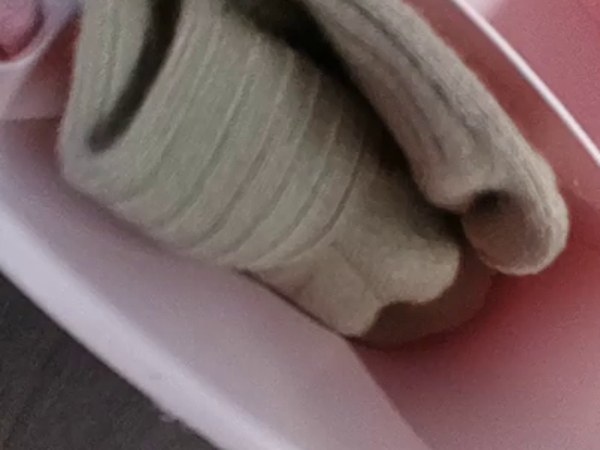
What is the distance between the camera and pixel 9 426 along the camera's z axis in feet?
0.49

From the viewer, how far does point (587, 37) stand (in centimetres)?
12.7

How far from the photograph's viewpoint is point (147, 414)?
150 mm

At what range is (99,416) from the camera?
15.0 centimetres

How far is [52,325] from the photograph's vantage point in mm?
144

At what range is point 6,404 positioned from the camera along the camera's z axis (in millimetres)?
149

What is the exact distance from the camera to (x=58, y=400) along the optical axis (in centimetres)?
14.9
